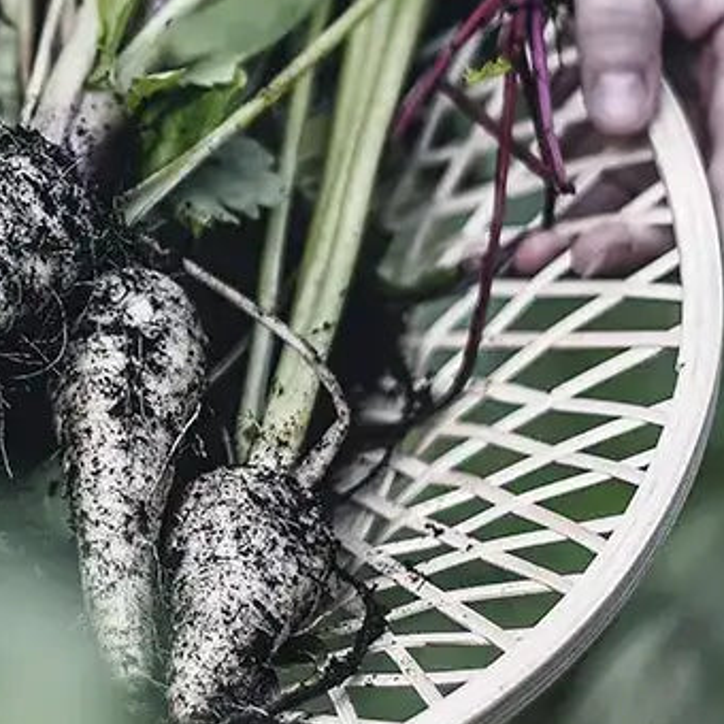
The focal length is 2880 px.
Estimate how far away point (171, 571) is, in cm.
72.0
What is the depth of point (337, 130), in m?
0.803
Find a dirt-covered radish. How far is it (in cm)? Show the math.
Pixel: (128, 448)
Opposite edges: (122, 684), (137, 262)
Span in the image = sqrt((137 - 122)^2 + (684 - 262)^2) = 422 px
Physical span: about 10.6 cm
Depth = focal length * physical span / span in the image = 2880 * 10.6 / 422 = 72.3 cm
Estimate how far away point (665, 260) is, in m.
0.745
